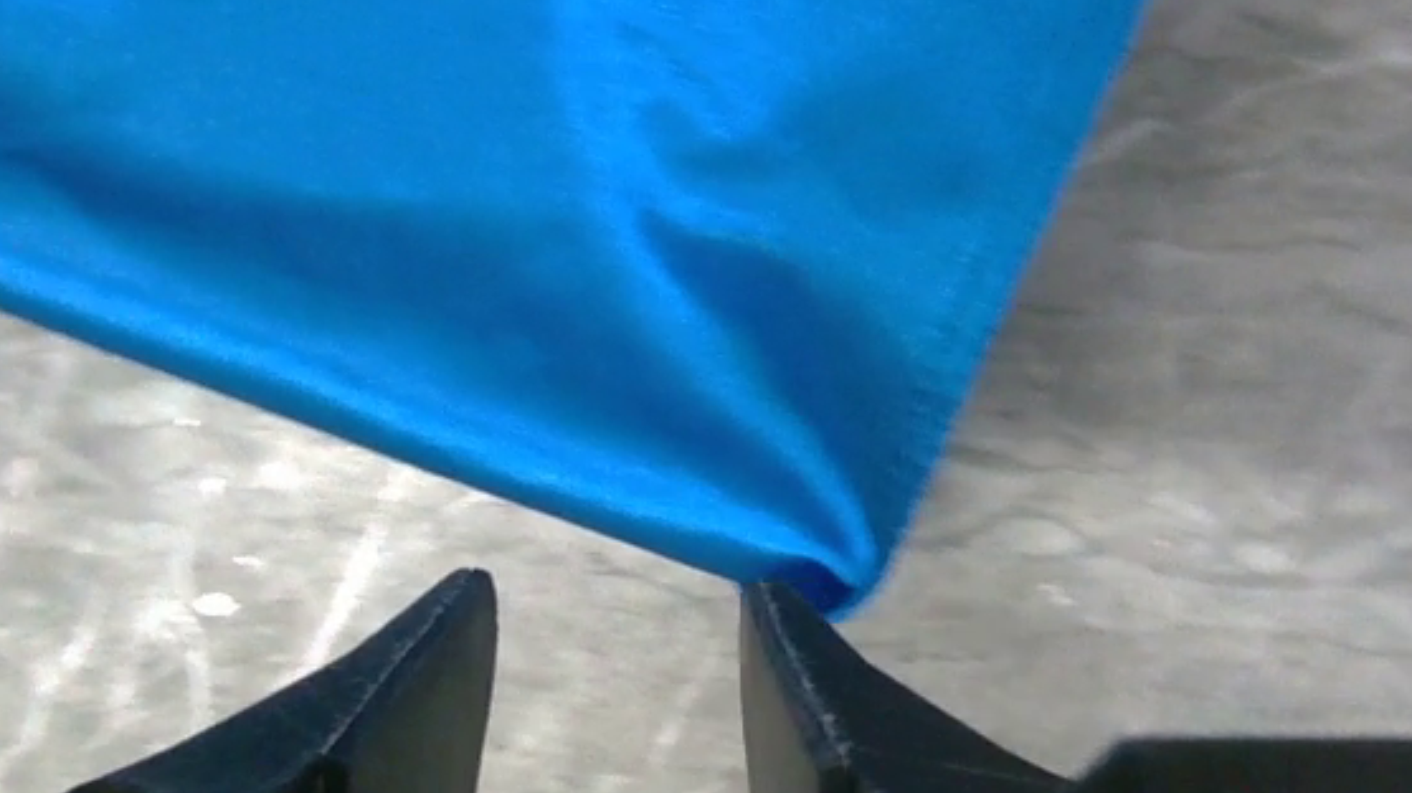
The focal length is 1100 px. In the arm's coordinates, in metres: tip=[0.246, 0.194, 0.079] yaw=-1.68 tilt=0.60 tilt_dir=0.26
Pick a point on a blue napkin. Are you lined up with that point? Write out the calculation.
Blue napkin: pixel (533, 155)
Spot straight below the gripper: (712, 454)
Gap right in the picture ~ -0.034 m
Gap up in the picture ~ 0.055 m
Picture right, in the arm's axes = (cos(yaw), sin(yaw)) = (cos(-1.68), sin(-1.68)) = (-0.109, -0.994)
Picture up, in the arm's axes = (-sin(yaw), cos(yaw)) = (0.994, -0.109)
Move = gap right * picture right + gap up * picture up = -0.034 * (-0.109, -0.994) + 0.055 * (0.994, -0.109) = (0.058, 0.028) m
Goal = tip + move = (0.246, 0.194) + (0.058, 0.028) = (0.304, 0.222) m
Length of the move = sqrt(0.058**2 + 0.028**2) = 0.064 m
Lined up (within 0.02 m)? 0.064 >= 0.02, so no
